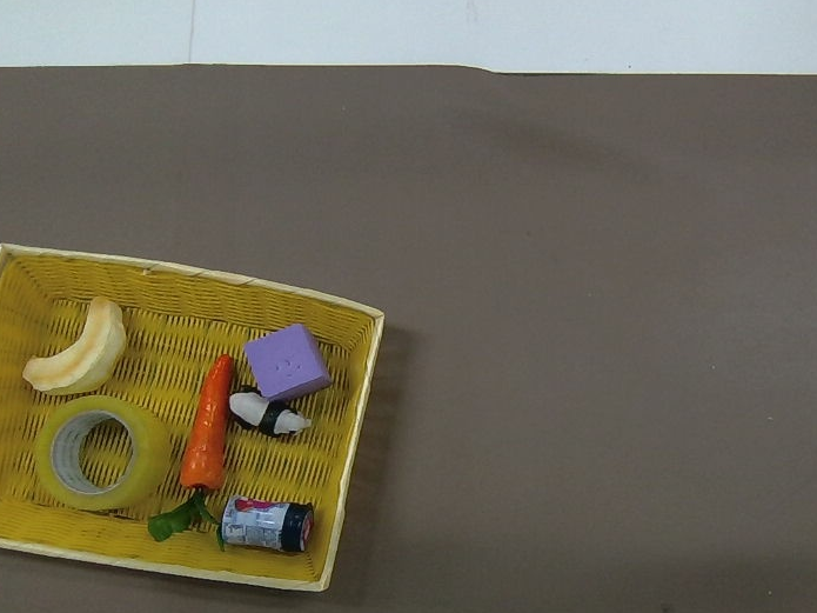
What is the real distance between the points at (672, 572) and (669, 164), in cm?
45.4
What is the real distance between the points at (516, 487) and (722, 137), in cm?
46.3
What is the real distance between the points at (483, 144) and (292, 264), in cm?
25.5
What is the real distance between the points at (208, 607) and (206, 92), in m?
0.575
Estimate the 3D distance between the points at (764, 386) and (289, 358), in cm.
50.6
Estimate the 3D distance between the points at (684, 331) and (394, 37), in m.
0.479
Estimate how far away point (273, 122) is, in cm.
92.1
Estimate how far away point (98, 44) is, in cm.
93.7
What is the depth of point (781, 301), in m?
0.896
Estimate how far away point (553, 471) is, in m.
0.864
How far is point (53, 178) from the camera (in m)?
0.904
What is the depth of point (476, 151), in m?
0.919
